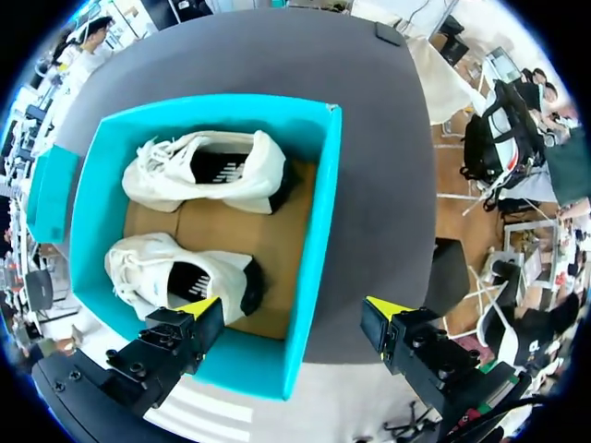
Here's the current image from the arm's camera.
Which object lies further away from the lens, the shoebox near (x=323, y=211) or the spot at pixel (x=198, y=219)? The spot at pixel (x=198, y=219).
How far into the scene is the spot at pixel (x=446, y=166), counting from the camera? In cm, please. 106.8 cm.
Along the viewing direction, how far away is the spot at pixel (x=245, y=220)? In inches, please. 11.3 in.
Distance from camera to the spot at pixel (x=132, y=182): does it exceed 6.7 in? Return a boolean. True
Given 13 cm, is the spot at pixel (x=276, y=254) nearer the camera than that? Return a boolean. False
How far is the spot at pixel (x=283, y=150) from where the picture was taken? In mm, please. 271 mm.
